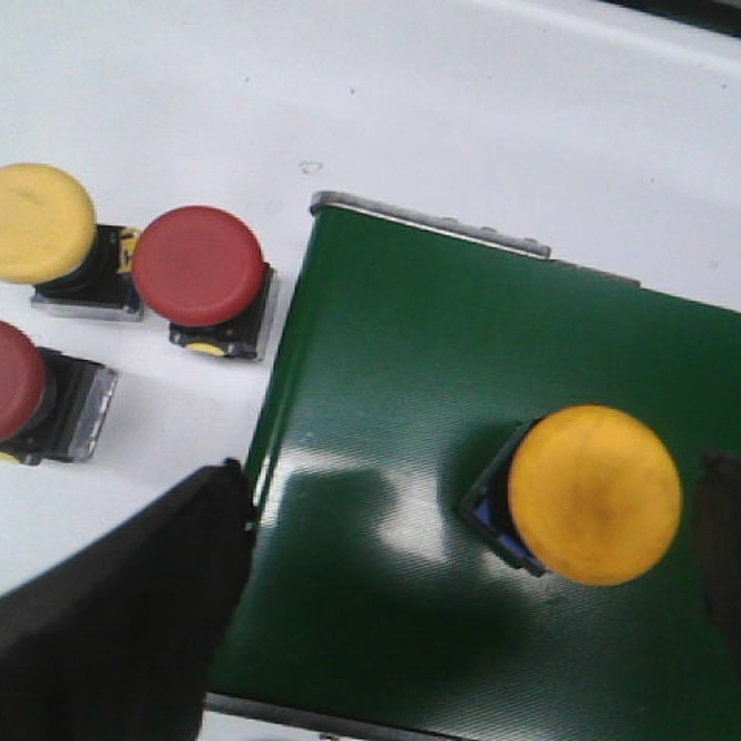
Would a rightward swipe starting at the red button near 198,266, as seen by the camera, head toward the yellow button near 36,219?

No

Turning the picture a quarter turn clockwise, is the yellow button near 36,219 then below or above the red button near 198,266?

Above

